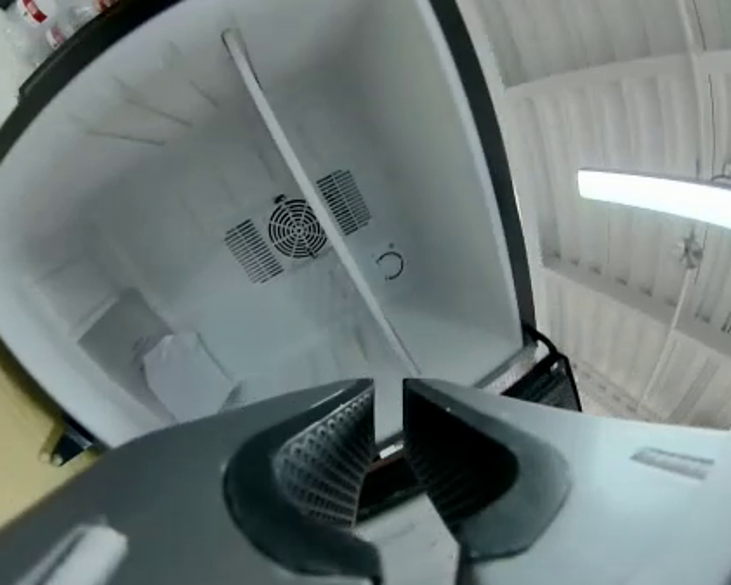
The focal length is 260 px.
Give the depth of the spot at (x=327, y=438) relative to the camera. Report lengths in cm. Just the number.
7.6
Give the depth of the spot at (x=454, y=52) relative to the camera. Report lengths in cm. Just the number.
17.7
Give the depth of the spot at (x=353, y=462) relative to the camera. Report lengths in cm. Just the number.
9.0
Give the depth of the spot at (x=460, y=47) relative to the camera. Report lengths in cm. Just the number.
17.2
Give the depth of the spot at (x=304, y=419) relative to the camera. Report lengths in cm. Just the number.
7.2
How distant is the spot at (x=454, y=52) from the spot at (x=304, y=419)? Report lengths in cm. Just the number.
29.8
